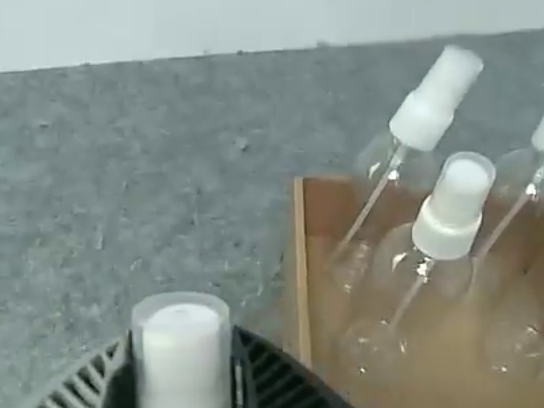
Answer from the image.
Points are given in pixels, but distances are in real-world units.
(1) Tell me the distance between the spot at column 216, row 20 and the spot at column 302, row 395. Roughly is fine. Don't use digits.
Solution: Forty-eight centimetres.
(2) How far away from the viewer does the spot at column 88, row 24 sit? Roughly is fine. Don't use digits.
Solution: Fifty-two centimetres.
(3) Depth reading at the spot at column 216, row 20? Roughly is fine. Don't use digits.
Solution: Fifty-four centimetres.
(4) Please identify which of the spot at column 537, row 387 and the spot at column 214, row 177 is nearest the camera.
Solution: The spot at column 537, row 387.
